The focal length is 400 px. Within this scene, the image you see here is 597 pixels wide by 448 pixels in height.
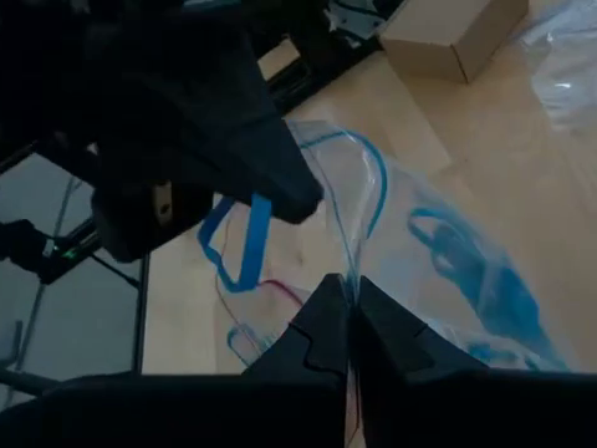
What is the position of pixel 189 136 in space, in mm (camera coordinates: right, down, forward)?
(-35, -28, 129)

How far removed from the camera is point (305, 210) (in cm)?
12.0

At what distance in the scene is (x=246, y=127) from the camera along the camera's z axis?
0.415 ft

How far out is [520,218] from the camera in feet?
1.008

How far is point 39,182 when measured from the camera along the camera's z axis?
3.279 meters

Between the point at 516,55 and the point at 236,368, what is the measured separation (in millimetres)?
407

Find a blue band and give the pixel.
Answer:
[236,237]

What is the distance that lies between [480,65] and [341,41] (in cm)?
18.3

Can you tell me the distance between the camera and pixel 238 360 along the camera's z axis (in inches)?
15.83

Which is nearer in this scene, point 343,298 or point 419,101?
point 343,298

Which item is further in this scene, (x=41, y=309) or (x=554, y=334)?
(x=41, y=309)

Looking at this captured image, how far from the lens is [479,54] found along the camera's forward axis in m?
0.386

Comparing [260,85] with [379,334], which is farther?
[260,85]

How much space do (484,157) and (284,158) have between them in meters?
0.283

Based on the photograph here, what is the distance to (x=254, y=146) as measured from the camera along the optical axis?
0.124m

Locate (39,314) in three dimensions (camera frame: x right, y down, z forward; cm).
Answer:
(-144.2, 50.1, 225.0)

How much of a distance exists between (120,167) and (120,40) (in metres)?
0.052

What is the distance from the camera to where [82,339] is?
1.867 metres
